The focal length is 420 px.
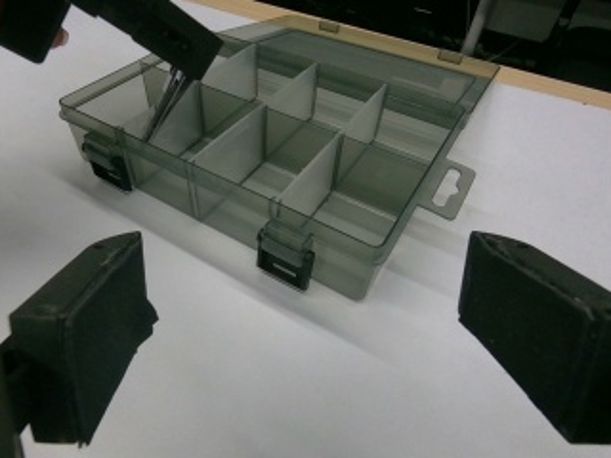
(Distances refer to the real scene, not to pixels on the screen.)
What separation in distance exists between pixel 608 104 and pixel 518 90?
0.115m

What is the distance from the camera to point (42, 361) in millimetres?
58

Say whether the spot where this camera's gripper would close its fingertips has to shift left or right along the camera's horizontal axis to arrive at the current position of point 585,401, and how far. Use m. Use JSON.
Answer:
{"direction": "right", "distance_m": 0.045}

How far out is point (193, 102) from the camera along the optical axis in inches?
9.83

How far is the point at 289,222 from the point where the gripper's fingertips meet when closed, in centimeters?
6.6

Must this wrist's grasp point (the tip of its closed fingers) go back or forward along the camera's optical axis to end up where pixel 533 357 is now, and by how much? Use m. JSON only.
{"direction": "back", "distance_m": 0.035}

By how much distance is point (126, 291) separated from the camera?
76 millimetres

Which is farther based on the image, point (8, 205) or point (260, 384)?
point (8, 205)

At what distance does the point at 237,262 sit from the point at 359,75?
5.67 inches

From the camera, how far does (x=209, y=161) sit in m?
0.209

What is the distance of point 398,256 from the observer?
0.219 metres

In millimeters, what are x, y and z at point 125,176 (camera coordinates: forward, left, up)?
(222, 100, 29)

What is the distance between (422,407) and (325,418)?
0.128 ft

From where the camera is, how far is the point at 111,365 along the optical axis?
72 millimetres

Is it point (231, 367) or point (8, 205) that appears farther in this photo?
point (8, 205)

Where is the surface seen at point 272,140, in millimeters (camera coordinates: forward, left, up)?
(246, 20, 53)

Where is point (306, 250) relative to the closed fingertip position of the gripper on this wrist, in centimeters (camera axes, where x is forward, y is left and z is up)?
(6.6, -0.1, -0.3)

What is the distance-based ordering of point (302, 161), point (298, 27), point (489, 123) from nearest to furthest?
point (302, 161) < point (489, 123) < point (298, 27)

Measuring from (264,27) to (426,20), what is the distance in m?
1.740

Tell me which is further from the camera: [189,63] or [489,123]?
[489,123]

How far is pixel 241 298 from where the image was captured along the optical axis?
0.193m

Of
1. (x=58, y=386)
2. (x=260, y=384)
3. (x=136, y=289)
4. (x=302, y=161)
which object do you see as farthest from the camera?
(x=302, y=161)

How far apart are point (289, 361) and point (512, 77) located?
382mm

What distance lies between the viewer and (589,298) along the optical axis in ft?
0.227

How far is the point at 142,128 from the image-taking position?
0.224 m

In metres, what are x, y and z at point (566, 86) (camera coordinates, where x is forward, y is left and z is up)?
(0.418, -0.248, 0.136)

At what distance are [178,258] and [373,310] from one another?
0.323 ft
